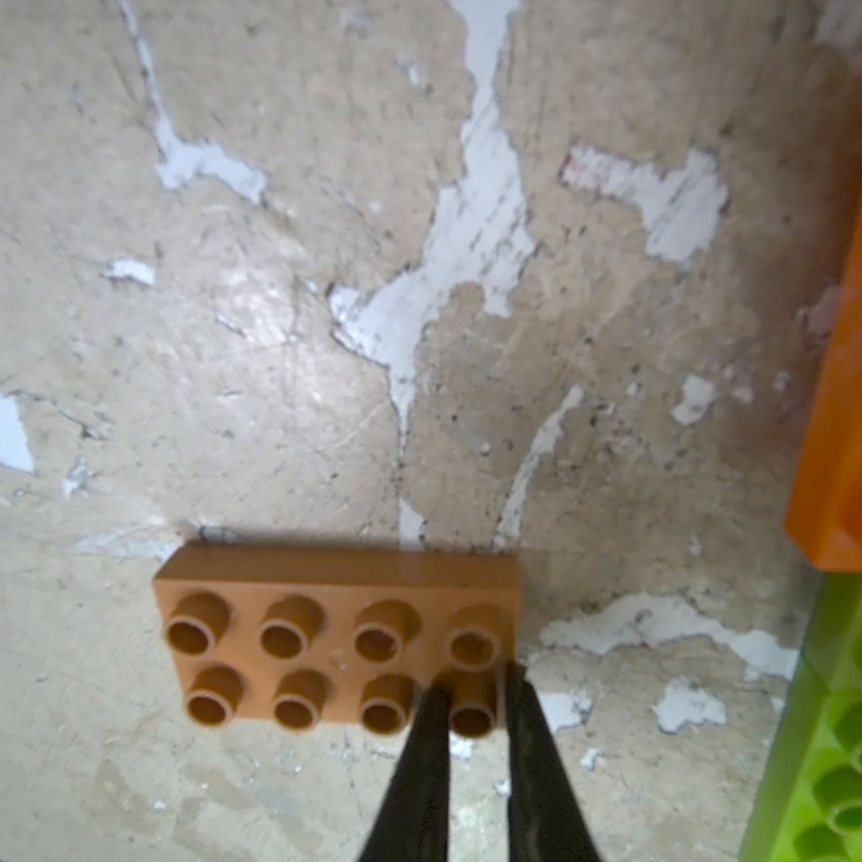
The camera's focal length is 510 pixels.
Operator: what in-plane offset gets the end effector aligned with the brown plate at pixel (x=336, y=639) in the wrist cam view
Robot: left by 2.5 centimetres and up by 1.6 centimetres
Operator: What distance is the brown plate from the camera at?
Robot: 9.1 centimetres
